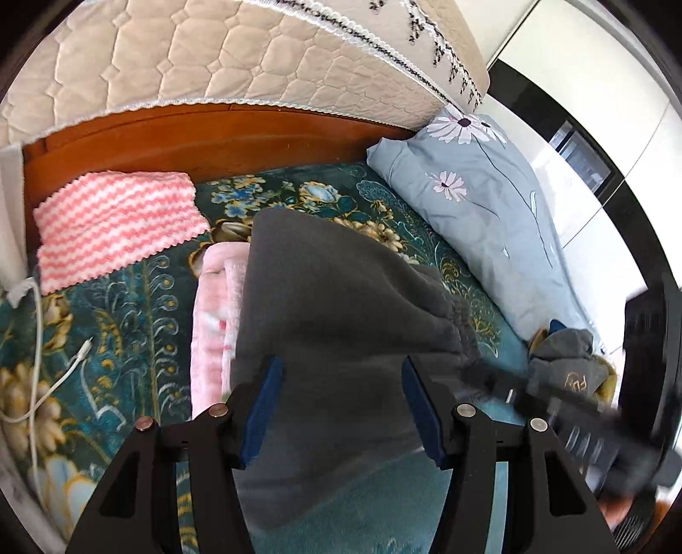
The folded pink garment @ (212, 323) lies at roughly 163 mm from the camera.
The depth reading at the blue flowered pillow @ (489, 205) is 594 mm.
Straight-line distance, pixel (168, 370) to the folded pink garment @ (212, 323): 76 mm.
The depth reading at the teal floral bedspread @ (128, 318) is 183 mm.
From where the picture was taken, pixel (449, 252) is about 567 mm away.
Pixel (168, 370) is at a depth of 181 mm.
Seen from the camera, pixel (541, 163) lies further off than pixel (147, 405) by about 917 mm.
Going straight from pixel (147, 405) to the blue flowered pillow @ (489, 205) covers 783 mm.
